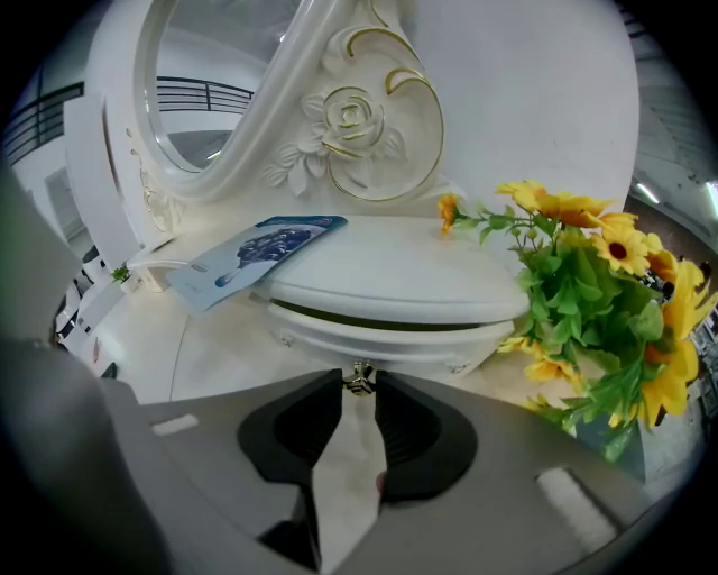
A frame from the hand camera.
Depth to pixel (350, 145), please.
Roughly 0.126 metres

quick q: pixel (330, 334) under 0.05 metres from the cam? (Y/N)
N

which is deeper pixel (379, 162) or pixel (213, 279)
Pixel (379, 162)

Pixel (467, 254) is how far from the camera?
Roughly 0.107 metres

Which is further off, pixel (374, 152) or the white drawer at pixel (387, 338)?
Pixel (374, 152)

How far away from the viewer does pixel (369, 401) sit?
Roughly 0.125 metres

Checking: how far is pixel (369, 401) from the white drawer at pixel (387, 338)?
Roughly 0.074 metres

